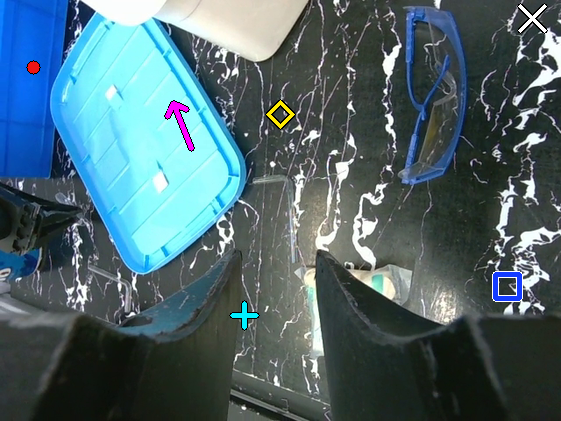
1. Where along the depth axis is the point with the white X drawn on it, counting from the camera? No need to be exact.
0.27 m
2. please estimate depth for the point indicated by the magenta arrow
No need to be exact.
0.43 m
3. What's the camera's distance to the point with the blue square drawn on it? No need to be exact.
0.29 m
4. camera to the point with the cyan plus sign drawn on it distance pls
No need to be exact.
0.41 m
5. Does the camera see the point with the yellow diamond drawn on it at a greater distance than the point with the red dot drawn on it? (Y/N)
N
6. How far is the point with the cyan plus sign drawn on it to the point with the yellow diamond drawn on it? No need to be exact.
0.24 m
